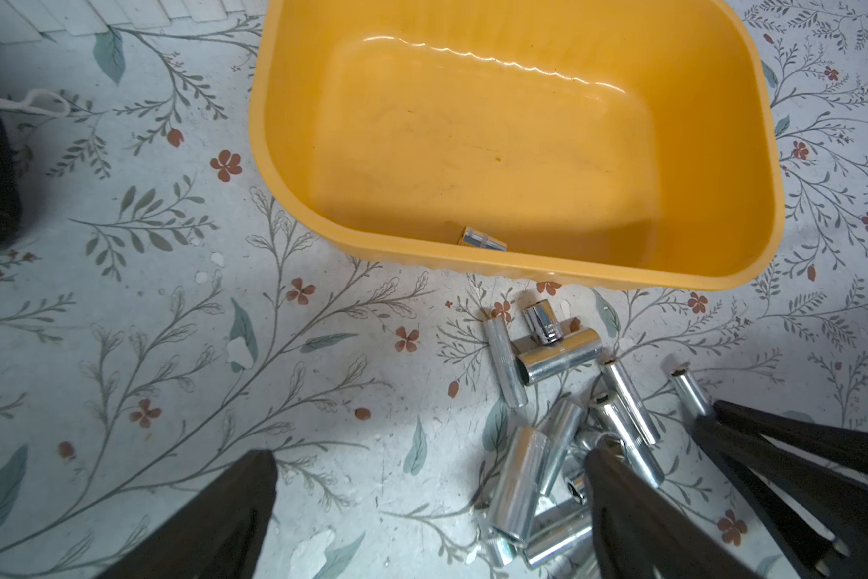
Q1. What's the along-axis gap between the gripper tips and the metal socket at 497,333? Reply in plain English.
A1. Measured along the approach axis, the fingertips are short of the metal socket at 497,333 by 89 mm.

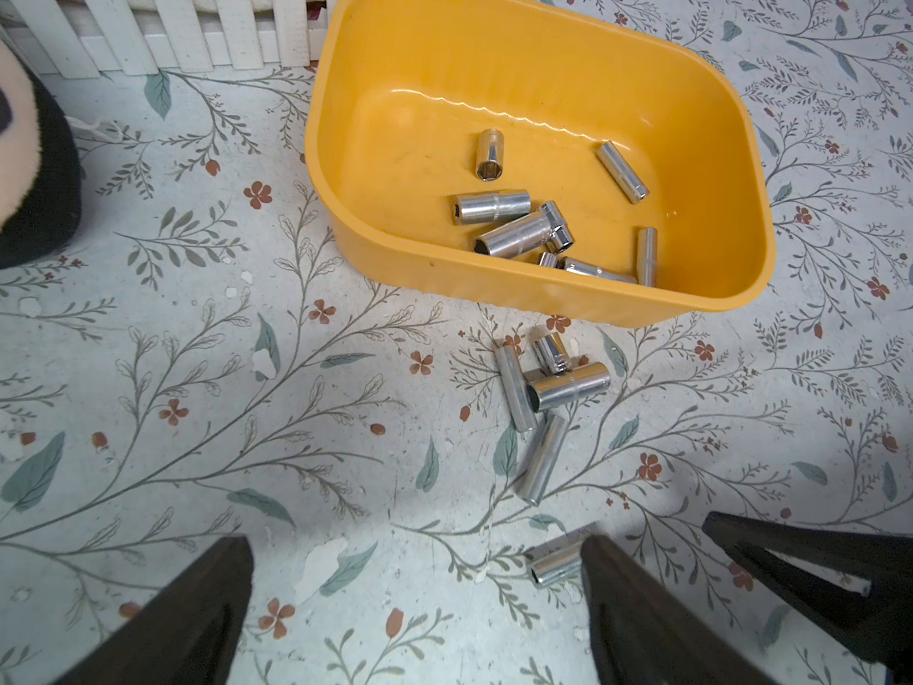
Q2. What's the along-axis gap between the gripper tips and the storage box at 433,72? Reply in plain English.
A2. Measured along the approach axis, the fingertips are short of the storage box at 433,72 by 239 mm.

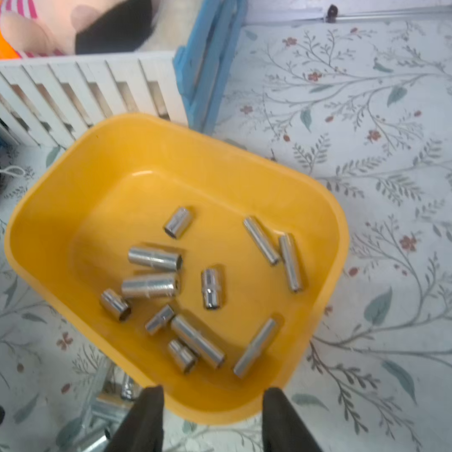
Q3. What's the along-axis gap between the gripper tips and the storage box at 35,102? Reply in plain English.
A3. Measured along the approach axis, the fingertips are short of the storage box at 35,102 by 273 mm.

